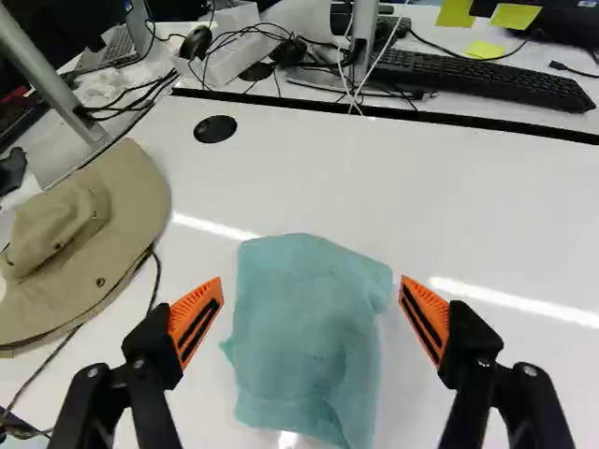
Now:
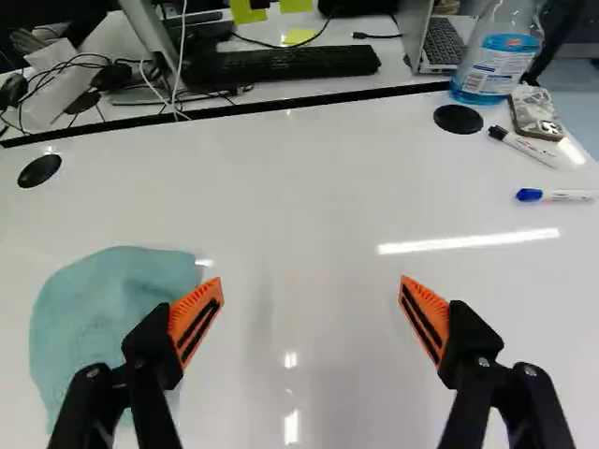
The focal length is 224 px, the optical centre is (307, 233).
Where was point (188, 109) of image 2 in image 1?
[367, 104]
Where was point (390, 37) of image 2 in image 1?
[590, 77]
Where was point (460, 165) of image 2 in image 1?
out of view
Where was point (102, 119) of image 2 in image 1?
[278, 93]
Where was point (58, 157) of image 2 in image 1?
[234, 120]
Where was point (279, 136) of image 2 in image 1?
[470, 157]
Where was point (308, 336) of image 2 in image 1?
hidden
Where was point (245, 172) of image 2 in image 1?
[434, 189]
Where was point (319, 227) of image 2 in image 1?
[531, 282]
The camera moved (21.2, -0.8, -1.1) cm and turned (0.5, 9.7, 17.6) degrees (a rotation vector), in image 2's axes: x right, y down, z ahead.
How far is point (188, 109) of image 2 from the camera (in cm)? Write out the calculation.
In image 1: (367, 104)
Lens distortion: small
With the camera's turn undone = (367, 104) rotated by (-0.5, -9.7, -17.6) degrees = (288, 102)
Shift in x = 288 - 188 = 100 px
Pixels from centre = 288 - 307 = -19 px
Depth = (focal length · move right - pixels from centre · move ahead) / shift = (224 · 21.2 - (-19) · (-1.1)) / 100 = (4748.8 - 20.9) / 100 = 4727.9 / 100 = 47.3 cm
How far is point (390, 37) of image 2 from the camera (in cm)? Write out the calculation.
In image 1: (590, 77)
Lens distortion: too large to triangulate
Estimated depth ≈ 58.1 cm
